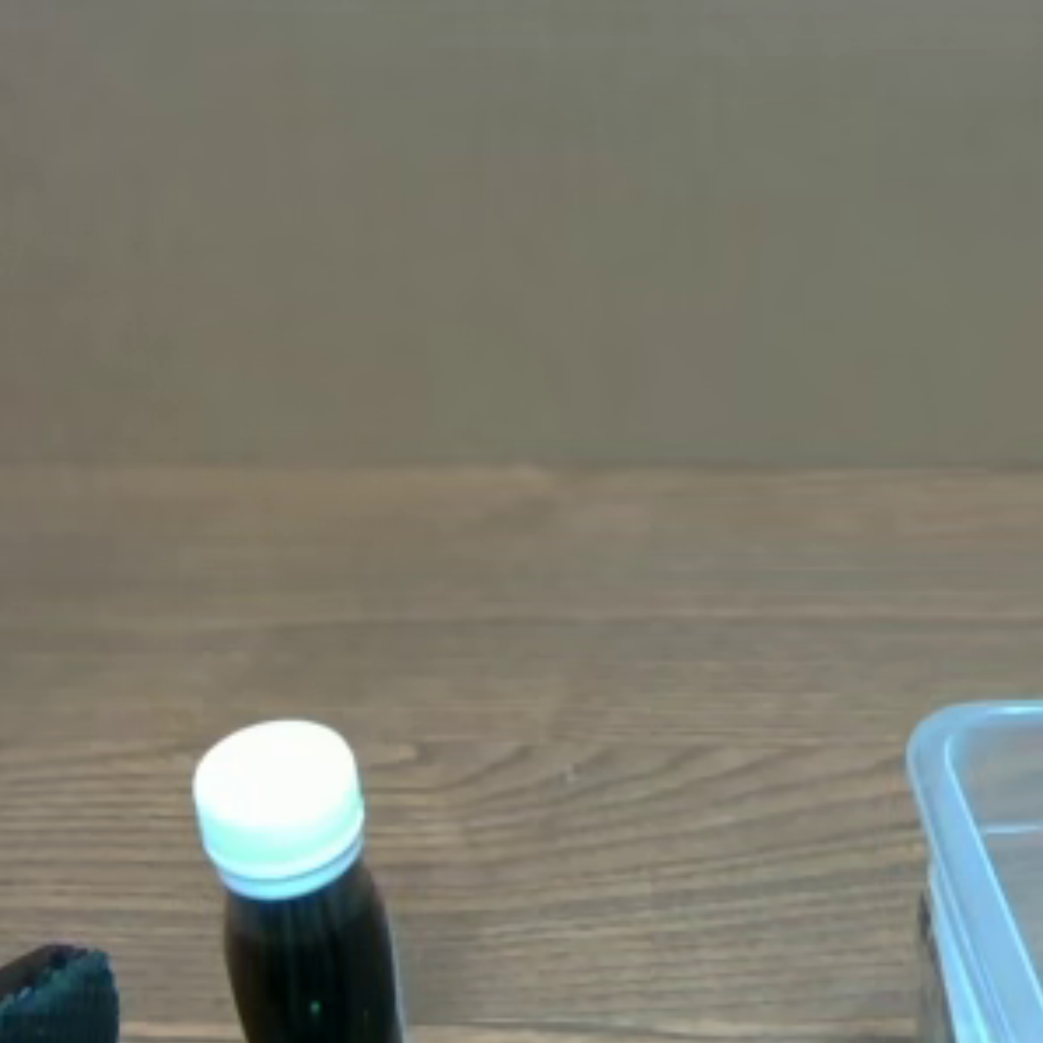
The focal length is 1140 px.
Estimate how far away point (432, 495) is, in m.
0.58
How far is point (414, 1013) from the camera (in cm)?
30.1
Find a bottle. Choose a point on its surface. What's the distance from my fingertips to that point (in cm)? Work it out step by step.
Where the fingertips would meet: pixel (645, 1016), depth ~ 9.5 cm
Bottle: pixel (274, 782), depth ~ 20.8 cm
Ahead = object depth - fingertip depth = 20.8 - 9.5 = 11.3 cm
Right of the fingertips ~ -6.9 cm
Down from the fingertips ~ -0.3 cm
Total distance = sqrt(ahead**2 + right**2 + down**2) = sqrt(11.3**2 + (-6.9)**2 + (-0.3)**2) = 13.2 cm
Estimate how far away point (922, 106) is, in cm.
52.6
